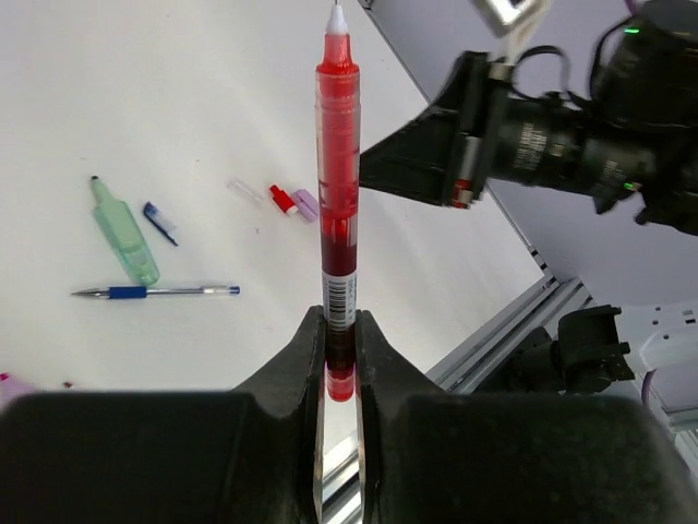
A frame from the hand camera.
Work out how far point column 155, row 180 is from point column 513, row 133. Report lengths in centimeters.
approx. 33.5 centimeters

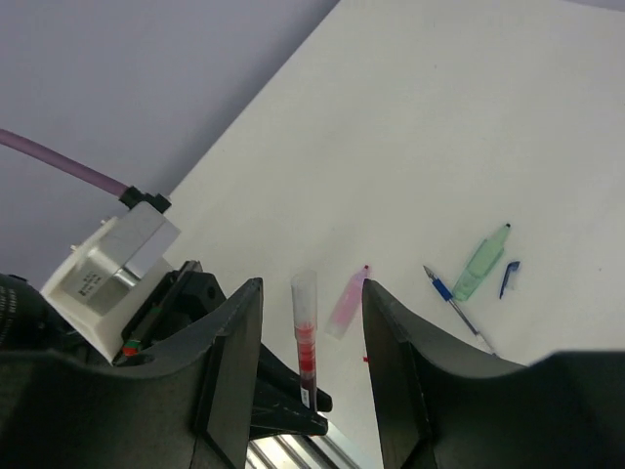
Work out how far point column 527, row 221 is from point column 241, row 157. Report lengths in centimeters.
approx. 45.3 centimeters

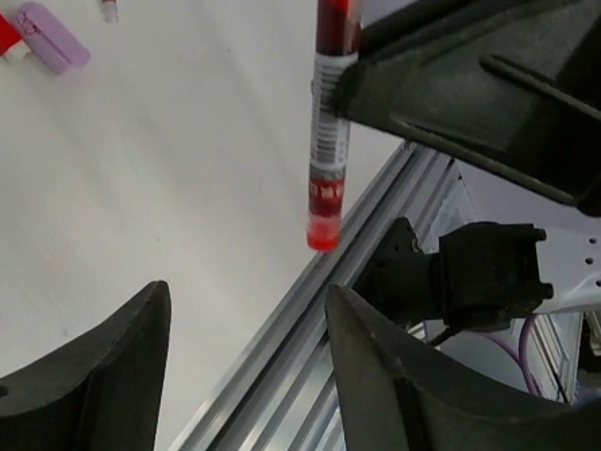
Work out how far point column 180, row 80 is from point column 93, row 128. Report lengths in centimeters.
approx. 9.1 centimeters

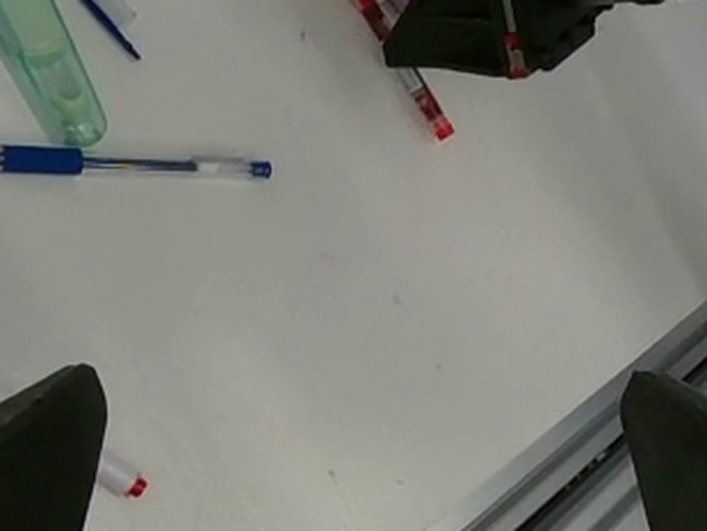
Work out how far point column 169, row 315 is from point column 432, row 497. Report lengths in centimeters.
approx. 14.6 centimeters

